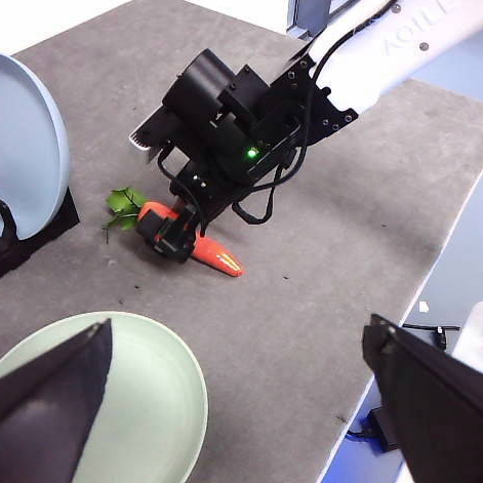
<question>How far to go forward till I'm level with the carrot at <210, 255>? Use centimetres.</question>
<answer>36.2cm</answer>
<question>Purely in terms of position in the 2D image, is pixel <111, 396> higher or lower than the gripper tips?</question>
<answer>lower</answer>
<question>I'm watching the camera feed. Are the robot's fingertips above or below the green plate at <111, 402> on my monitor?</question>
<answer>above</answer>
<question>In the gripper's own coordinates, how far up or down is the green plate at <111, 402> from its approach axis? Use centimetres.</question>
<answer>21.3cm down</answer>
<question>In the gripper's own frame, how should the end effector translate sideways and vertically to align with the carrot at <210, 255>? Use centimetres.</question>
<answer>3.3cm to the left and 12.8cm down</answer>
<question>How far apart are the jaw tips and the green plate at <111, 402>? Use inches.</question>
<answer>13.0in</answer>
